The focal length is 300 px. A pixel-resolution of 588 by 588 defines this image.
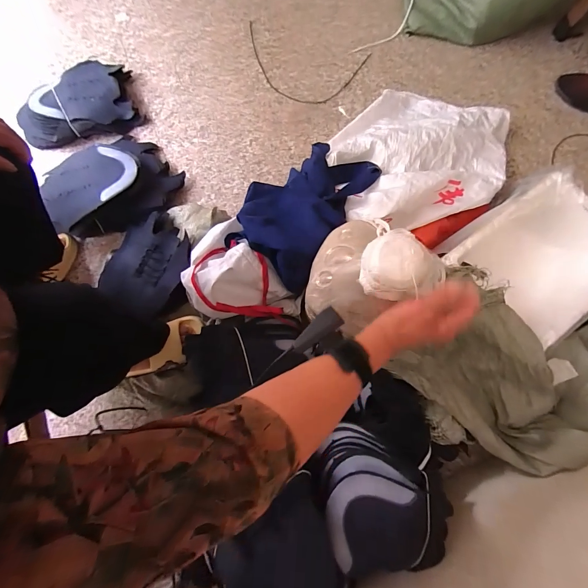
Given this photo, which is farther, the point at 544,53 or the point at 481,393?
the point at 544,53

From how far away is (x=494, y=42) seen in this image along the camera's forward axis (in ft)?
2.848

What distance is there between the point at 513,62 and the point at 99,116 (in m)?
1.173

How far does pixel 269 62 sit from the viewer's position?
2.941 feet

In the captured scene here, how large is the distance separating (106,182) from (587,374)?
1100 millimetres

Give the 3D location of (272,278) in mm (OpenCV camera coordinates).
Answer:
(-42, -30, 600)

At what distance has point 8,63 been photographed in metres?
0.909

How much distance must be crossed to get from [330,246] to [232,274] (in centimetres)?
19.9

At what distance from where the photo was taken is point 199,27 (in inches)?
36.40

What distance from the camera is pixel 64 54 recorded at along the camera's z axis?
92.0cm

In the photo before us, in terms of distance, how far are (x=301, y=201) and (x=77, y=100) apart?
68.5cm

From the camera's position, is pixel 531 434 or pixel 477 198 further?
pixel 477 198

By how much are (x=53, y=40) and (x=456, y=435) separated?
1.531m

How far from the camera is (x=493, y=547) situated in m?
0.459

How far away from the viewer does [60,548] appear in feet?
0.476

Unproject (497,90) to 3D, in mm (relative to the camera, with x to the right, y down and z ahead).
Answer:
(569, -570, 838)

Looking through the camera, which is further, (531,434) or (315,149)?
(315,149)

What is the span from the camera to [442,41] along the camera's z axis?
88.0cm

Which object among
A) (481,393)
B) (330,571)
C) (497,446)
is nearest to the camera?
(330,571)

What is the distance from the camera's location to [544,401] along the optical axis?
0.578m

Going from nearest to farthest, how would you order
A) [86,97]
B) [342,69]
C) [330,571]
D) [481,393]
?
[330,571], [481,393], [86,97], [342,69]

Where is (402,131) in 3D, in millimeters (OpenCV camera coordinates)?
(264, -394, 730)

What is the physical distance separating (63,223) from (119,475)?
73.2 centimetres
